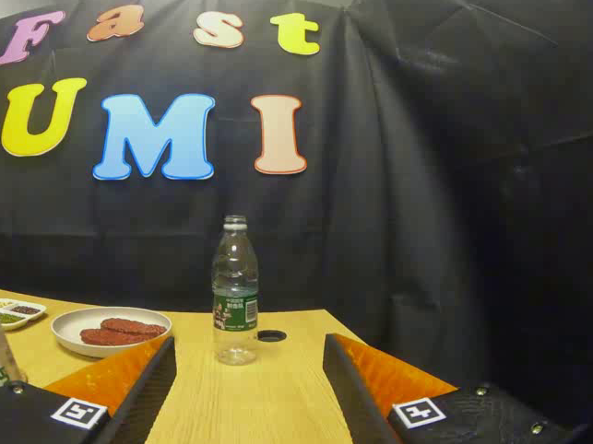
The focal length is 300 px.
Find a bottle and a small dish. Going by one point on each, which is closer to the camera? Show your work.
Bottle: pixel (233, 266), depth ≈ 37.5 cm
Small dish: pixel (82, 319), depth ≈ 42.5 cm
Comparison: 37.5 < 42.5
Closer: bottle
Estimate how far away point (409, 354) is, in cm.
67.8
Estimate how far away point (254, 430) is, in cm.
21.8
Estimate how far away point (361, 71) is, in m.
0.832
